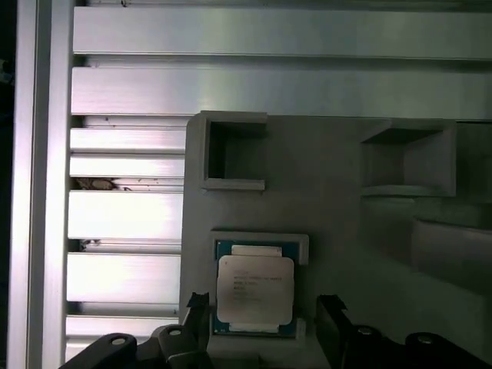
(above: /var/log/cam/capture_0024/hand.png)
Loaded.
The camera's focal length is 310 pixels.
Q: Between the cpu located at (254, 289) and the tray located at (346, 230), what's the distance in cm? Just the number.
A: 6.6
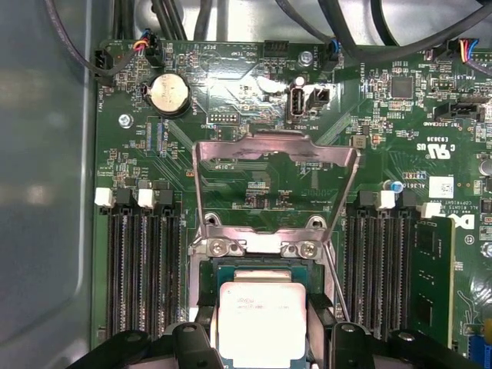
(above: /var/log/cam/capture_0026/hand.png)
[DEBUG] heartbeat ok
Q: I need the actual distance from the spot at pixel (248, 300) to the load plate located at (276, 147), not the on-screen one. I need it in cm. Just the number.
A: 7.9
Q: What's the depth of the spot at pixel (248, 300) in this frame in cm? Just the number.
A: 14.7
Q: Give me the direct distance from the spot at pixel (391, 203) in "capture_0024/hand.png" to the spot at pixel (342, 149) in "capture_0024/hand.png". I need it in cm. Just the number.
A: 4.5
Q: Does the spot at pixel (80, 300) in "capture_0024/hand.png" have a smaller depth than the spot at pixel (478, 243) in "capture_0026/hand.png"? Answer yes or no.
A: No
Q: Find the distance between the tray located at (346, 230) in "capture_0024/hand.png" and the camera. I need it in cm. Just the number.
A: 18.6
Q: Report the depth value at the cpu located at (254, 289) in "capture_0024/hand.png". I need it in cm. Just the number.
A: 17.1
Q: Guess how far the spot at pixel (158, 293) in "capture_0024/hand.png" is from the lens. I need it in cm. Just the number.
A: 19.1
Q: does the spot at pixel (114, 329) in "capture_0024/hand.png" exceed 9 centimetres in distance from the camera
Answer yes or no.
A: Yes
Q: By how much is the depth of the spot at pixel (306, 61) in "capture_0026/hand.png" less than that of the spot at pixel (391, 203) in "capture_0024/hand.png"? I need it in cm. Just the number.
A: 2.4
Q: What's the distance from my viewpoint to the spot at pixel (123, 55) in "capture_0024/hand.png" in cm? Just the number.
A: 19.5
